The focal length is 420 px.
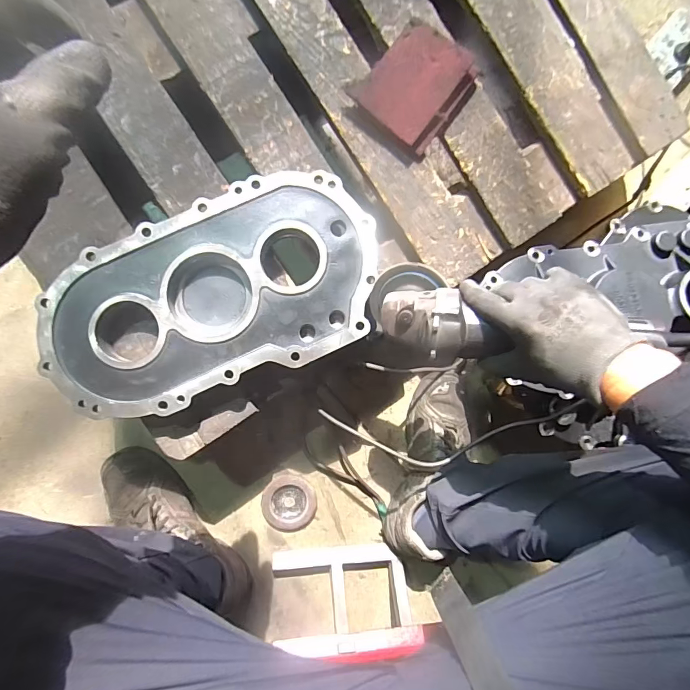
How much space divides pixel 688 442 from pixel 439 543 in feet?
1.251

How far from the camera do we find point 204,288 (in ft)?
1.732

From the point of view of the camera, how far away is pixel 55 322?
0.489 metres

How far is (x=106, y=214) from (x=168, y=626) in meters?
0.464

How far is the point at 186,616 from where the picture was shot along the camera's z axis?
1.071 feet

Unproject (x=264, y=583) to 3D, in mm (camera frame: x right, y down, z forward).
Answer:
(-130, 386, 675)

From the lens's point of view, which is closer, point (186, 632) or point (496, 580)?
point (186, 632)

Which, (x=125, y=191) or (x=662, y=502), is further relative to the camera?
(x=125, y=191)

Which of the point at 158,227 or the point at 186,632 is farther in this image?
the point at 158,227

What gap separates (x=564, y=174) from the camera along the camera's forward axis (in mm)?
609

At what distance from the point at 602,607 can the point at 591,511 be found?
0.356ft

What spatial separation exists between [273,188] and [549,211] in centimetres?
39.1

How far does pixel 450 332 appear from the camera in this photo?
1.350 ft

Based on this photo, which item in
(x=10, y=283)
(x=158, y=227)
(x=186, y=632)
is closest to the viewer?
(x=186, y=632)

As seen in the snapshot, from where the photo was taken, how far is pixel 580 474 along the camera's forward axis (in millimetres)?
473

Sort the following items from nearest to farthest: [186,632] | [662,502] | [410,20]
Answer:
[186,632]
[662,502]
[410,20]

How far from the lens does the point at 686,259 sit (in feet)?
1.951

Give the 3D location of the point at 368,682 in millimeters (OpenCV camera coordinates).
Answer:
(19, 273, 337)

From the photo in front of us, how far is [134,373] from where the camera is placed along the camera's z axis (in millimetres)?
493

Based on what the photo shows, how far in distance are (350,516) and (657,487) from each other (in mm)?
443

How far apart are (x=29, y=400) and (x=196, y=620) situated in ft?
1.642

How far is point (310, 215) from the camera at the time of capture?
510 mm

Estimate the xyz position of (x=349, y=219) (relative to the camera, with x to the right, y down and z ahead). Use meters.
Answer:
(0.006, -0.155, 0.514)
